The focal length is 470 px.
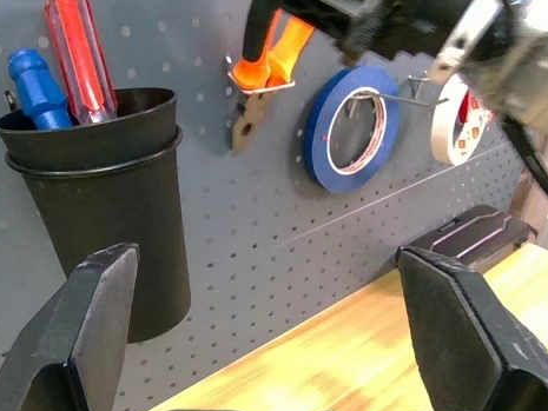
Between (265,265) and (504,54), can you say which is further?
(265,265)

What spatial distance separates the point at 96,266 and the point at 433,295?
7.6 centimetres

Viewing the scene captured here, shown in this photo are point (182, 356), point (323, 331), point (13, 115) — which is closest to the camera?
point (13, 115)

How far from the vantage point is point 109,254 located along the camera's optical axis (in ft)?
0.361

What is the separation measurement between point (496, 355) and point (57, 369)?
0.253ft

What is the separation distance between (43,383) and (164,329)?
0.556ft

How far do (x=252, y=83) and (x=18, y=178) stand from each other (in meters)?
0.157

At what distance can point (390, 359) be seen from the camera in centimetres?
48.3

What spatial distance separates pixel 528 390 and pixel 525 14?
211 mm

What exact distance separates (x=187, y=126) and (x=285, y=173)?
0.113 metres

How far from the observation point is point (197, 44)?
310mm

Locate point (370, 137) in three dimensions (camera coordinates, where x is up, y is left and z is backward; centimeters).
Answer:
(6.6, -9.3, -46.8)

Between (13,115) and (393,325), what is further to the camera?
(393,325)

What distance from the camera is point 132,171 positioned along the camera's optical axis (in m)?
0.194

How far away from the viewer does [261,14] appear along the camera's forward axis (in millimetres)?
276

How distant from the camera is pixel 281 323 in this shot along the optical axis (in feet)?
1.627

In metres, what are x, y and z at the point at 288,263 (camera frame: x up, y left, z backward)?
(-0.057, -0.013, -0.464)

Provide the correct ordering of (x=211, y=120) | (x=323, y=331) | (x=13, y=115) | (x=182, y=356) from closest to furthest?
1. (x=13, y=115)
2. (x=211, y=120)
3. (x=182, y=356)
4. (x=323, y=331)

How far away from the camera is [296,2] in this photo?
258mm

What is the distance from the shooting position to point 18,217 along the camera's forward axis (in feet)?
0.893

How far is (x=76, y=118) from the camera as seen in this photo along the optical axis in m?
0.237

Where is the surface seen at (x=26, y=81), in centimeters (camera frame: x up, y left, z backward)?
(5.9, 11.8, -21.7)

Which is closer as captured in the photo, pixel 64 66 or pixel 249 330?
pixel 64 66
